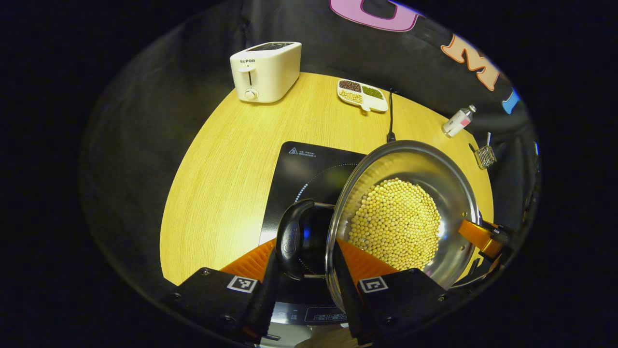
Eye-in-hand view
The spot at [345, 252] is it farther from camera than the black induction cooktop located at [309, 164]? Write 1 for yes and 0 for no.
0
